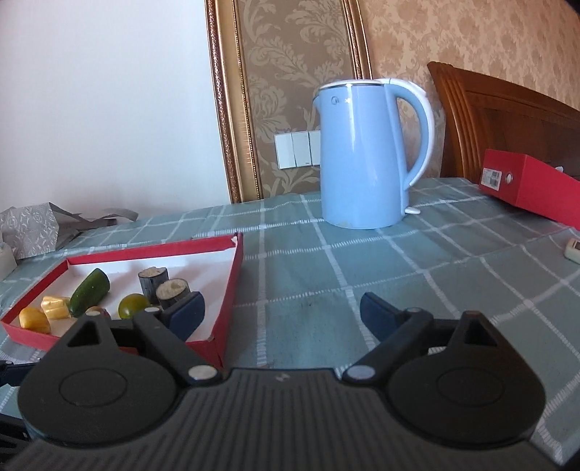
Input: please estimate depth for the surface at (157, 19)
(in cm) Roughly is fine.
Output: 57 cm
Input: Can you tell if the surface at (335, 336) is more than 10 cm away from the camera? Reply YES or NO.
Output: YES
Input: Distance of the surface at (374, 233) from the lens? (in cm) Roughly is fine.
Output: 39 cm
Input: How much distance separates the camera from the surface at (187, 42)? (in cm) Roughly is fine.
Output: 62 cm
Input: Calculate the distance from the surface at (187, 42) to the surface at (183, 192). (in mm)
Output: 461 mm
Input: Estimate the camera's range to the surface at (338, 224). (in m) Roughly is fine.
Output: 0.43 m
